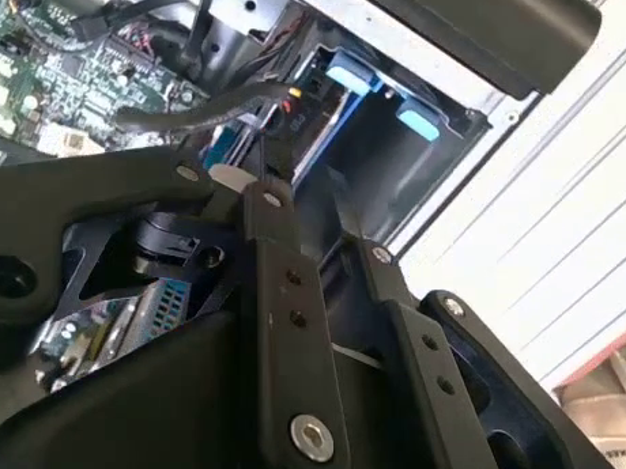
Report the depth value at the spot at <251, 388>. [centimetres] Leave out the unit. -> 7
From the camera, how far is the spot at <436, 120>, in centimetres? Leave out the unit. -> 20
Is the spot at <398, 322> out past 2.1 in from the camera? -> Yes
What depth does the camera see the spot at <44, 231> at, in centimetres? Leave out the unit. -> 7
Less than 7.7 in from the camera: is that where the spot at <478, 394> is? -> Yes
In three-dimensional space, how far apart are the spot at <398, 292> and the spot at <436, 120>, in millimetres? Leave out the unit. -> 107
